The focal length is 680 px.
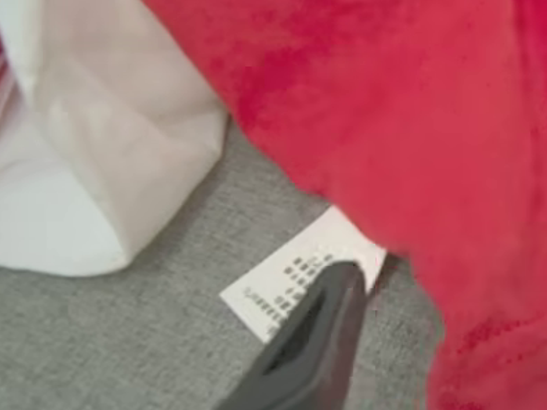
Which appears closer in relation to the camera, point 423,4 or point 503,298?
point 503,298

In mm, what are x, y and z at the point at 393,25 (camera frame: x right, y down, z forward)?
(27, -42, 160)

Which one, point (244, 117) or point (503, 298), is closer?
point (503, 298)

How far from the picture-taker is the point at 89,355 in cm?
17.2

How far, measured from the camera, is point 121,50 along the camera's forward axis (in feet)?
0.537

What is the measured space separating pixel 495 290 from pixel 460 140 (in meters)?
0.036

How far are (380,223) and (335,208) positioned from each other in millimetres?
18

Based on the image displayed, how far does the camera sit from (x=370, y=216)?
0.492 ft

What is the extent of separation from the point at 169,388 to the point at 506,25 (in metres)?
0.110

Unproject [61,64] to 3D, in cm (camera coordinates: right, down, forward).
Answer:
(-3.9, -2.7, 15.3)

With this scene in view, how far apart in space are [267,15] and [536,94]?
0.206 ft

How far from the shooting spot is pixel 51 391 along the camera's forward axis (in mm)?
169

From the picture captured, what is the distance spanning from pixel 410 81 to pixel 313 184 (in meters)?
0.033

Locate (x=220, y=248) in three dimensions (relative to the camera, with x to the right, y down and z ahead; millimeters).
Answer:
(-12, 11, 179)

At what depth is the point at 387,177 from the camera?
5.95 inches

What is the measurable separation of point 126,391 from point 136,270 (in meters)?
0.031

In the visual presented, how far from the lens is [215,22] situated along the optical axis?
0.534 feet

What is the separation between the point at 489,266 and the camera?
12.9cm

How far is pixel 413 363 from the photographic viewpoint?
0.142 metres

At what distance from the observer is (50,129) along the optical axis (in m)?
0.151
